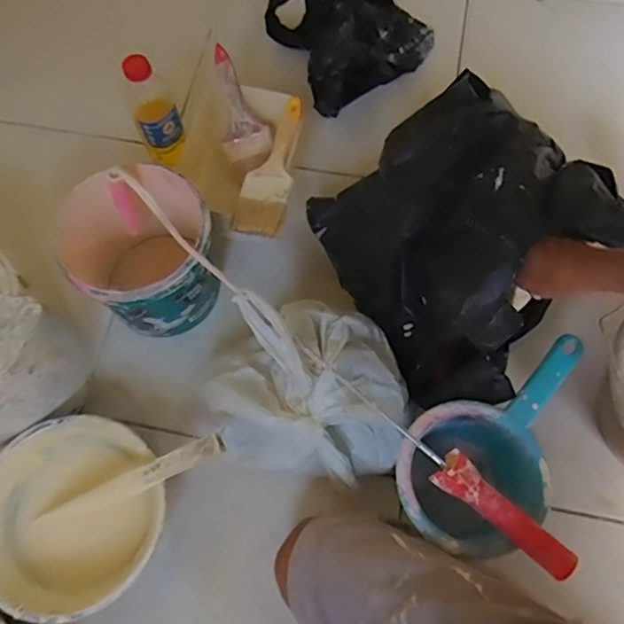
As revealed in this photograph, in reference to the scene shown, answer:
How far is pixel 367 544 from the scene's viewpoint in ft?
1.70

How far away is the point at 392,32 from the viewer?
2.872 feet

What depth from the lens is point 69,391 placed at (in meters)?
0.67

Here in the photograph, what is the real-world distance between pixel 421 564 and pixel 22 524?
43.5 cm

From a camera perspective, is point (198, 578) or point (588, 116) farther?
point (588, 116)

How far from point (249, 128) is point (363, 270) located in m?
0.27

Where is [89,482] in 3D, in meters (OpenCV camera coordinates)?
(-0.257, 0.197, 0.649)

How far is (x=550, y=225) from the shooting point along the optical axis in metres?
0.54

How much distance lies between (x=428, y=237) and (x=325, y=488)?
11.87 inches

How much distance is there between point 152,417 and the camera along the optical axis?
69.6cm

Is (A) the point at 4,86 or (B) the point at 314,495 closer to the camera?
(B) the point at 314,495

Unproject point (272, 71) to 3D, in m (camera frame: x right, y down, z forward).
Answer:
(-0.062, -0.381, 0.890)

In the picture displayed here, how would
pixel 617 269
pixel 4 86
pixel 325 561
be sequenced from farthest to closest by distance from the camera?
pixel 4 86, pixel 325 561, pixel 617 269

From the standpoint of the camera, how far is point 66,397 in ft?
2.18

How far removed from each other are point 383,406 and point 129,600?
0.35 m

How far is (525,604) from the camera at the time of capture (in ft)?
1.49

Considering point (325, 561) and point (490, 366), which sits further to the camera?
point (490, 366)

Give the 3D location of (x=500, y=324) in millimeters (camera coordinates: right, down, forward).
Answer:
(182, 12, 543)

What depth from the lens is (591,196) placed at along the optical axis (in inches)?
21.02

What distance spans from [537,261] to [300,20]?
24.54 inches

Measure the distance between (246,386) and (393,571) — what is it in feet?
0.78

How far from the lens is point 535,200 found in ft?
1.80

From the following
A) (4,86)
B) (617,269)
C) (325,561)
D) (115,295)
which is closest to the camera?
(617,269)
